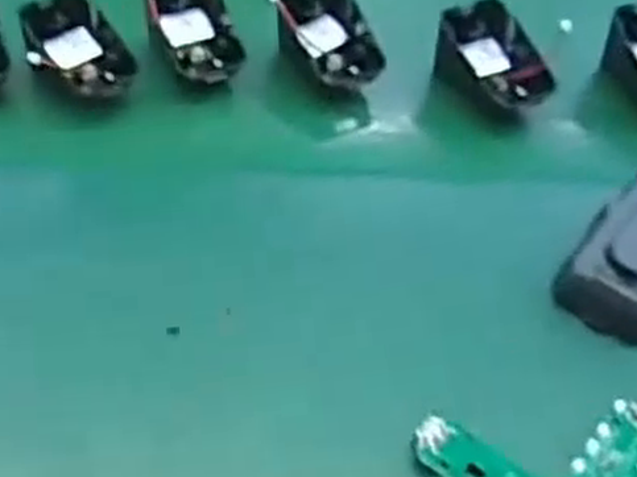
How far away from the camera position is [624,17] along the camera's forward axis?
62.2cm

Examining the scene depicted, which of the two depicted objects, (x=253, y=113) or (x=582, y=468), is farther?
(x=253, y=113)

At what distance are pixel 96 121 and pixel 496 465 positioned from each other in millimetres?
286

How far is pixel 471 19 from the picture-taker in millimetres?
599

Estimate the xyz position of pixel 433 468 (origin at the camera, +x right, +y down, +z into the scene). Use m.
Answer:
(0.045, 0.092, 0.431)

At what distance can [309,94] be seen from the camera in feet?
1.964

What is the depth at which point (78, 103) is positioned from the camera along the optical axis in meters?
0.577

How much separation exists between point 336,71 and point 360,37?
24 millimetres

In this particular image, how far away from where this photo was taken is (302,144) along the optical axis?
58.5 cm

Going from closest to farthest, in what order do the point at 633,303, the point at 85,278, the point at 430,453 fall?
the point at 430,453 < the point at 633,303 < the point at 85,278

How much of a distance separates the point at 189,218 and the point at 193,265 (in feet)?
0.087

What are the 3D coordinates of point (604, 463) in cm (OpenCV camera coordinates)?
(11.5, 9.2, 45.1)

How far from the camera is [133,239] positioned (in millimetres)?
565

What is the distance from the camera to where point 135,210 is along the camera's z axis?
0.568m

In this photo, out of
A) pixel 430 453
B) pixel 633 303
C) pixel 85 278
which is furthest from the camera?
pixel 85 278

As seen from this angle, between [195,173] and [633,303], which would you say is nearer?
[633,303]

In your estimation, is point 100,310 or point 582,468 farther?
point 100,310

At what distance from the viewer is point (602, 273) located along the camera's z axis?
1.621ft

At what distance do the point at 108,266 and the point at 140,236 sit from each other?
24 mm

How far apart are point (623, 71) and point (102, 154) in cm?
29.7

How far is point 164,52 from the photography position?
23.03 inches

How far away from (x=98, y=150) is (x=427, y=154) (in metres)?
0.182

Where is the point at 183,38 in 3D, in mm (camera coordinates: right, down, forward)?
(-76, -113, 585)
